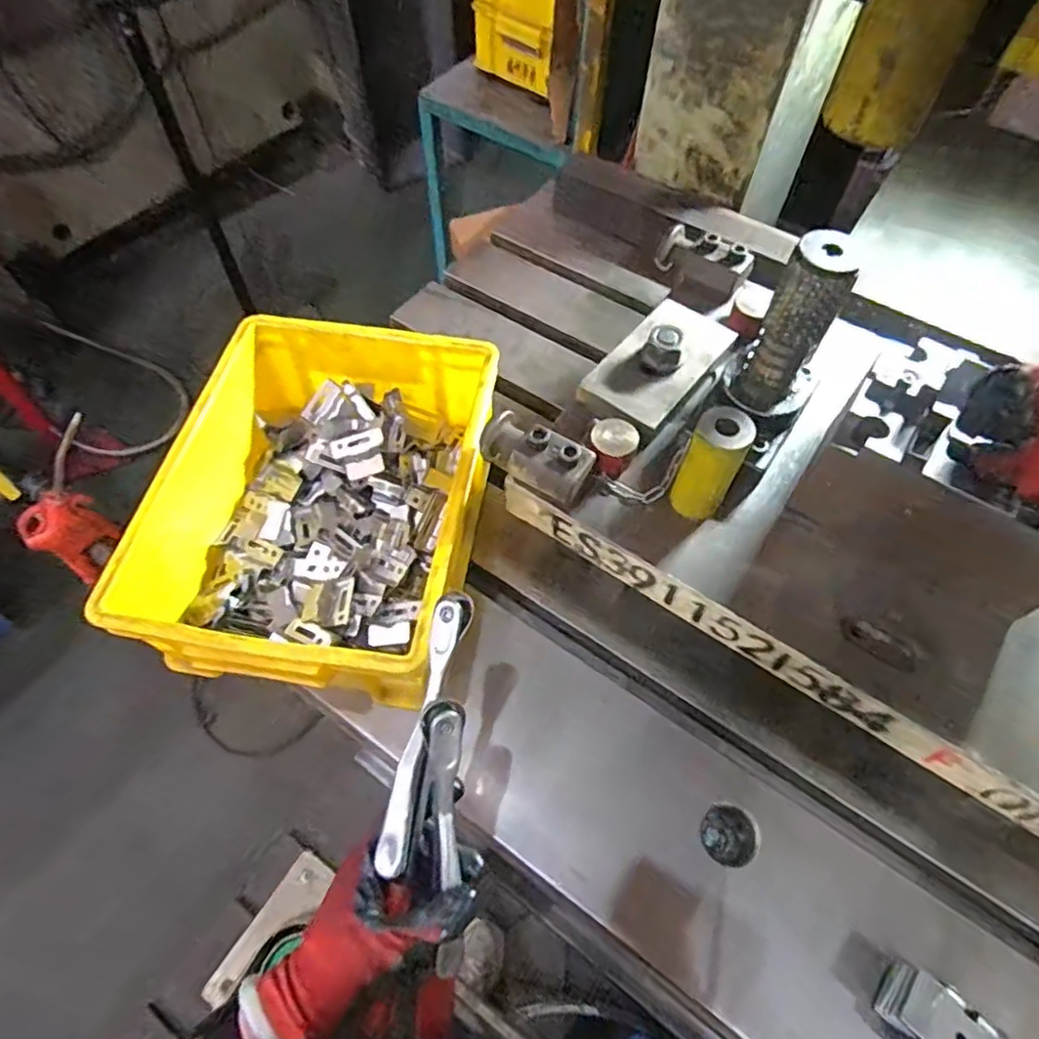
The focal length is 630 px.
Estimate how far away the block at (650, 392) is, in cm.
57.1
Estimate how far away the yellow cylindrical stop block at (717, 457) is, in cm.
48.1
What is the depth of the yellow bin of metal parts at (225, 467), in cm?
58.9
